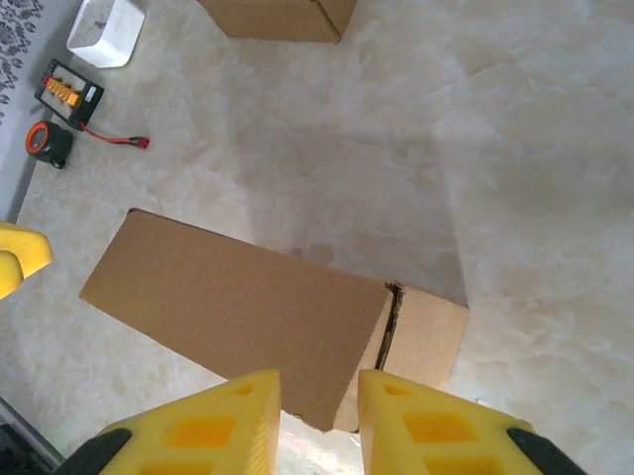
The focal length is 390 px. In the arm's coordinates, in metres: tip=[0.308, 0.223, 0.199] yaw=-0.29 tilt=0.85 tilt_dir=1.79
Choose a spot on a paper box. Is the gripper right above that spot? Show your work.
Paper box: pixel (291, 20)
Spot straight below the gripper: (458, 360)
Gap right in the picture ≈ -0.107 m
Gap up in the picture ≈ 0.291 m
Picture right, in the arm's axes = (cos(yaw), sin(yaw)) = (cos(-0.29), sin(-0.29)) = (0.958, -0.286)
Picture up, in the arm's axes = (-sin(yaw), cos(yaw)) = (0.286, 0.958)
Move = gap right · picture right + gap up · picture up = -0.107 · (0.958, -0.286) + 0.291 · (0.286, 0.958) = (-0.019, 0.309) m
Goal = tip + move = (0.308, 0.223) + (-0.019, 0.309) = (0.289, 0.532) m
Distance to move = √((-0.019)² + 0.309²) = 0.310 m
Lined up (within 0.02 m)? 0.310 ≥ 0.02, so no
